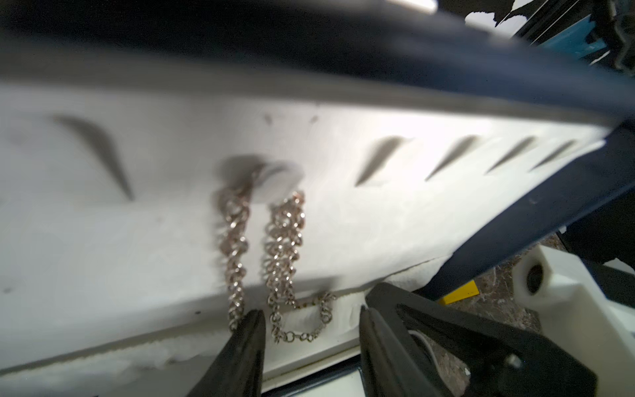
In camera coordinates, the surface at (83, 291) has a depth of 61 mm.
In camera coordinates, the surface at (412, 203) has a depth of 76 mm.
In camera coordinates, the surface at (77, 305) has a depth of 65 mm.
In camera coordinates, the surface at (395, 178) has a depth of 62 mm.
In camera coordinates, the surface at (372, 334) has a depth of 82 mm.
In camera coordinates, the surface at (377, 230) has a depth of 85 mm.
